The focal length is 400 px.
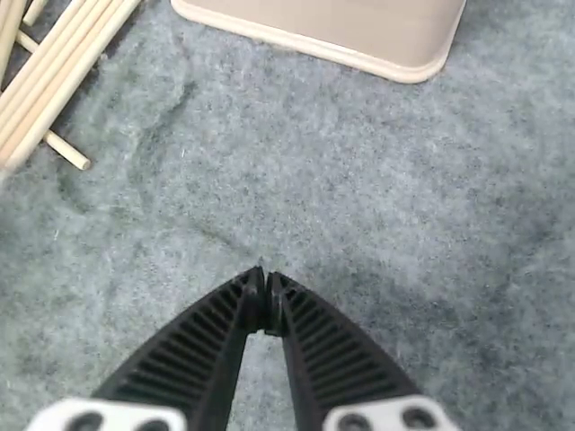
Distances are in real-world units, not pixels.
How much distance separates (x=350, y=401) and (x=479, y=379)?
3.53 inches

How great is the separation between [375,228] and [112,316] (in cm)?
11.0

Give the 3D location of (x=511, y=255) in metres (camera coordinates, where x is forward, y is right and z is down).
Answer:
(0.162, 0.085, 0.016)

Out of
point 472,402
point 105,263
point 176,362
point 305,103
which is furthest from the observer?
point 305,103

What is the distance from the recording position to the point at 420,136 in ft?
0.597

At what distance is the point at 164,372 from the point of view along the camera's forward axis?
86 mm

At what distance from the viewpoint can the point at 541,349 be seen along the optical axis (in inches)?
5.86

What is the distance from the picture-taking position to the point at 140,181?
17.7 centimetres

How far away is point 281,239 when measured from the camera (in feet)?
0.550

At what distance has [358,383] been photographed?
8.4 cm

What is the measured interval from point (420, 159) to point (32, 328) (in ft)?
0.566

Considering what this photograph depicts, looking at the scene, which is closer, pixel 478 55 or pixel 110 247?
pixel 110 247

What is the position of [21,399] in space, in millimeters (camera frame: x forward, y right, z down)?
(149, -102, 68)

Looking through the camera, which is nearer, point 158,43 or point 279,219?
point 279,219

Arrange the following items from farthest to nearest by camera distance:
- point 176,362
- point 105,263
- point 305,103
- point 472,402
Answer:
point 305,103
point 105,263
point 472,402
point 176,362

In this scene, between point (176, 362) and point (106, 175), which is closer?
point (176, 362)

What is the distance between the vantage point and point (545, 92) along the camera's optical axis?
186mm

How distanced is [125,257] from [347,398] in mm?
119

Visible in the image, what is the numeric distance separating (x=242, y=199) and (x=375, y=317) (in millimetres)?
73

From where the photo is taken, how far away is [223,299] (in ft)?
0.373

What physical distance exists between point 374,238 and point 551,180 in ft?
0.261

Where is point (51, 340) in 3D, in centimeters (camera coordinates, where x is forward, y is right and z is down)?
(15.6, -9.4, 4.8)

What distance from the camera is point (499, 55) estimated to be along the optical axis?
193 mm
